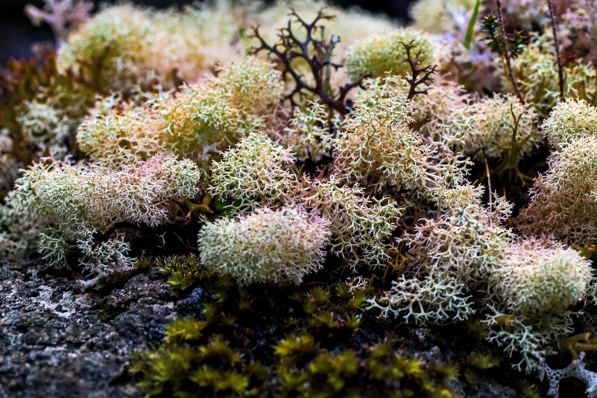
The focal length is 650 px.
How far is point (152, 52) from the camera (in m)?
0.32
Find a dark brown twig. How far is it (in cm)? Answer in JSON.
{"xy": [554, 28], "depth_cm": 24.2}
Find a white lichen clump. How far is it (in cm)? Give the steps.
Location: (266, 245)
Edges: (199, 249), (327, 241)
Span in pixels = sqrt((327 - 199)**2 + (249 - 241)**2) = 128 px
Actual span ~ 3.7 cm
Depth = focal length * actual span / span in pixels = 650 * 3.7 / 128 = 18.8 cm
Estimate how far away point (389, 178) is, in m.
0.21
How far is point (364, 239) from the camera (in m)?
0.20
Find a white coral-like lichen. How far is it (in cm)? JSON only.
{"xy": [87, 206], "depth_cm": 21.3}
